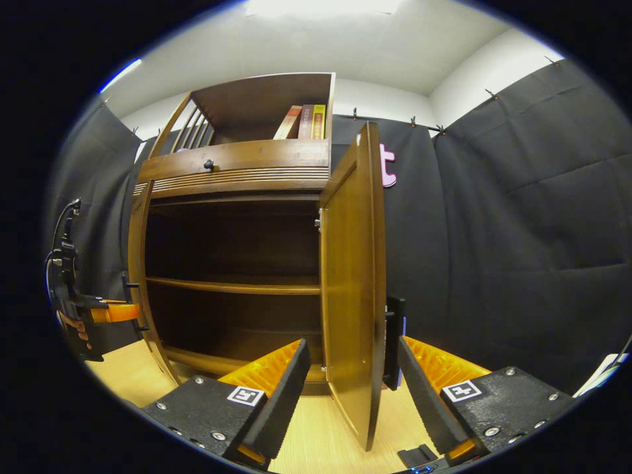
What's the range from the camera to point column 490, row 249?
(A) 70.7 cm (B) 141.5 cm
(A)
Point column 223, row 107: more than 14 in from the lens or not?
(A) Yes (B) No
(A)
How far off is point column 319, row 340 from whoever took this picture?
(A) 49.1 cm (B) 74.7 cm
(B)
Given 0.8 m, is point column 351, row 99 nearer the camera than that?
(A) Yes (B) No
(B)
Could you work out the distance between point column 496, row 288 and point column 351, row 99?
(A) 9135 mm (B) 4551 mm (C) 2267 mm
(C)
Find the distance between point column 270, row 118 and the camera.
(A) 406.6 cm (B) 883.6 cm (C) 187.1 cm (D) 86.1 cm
(D)
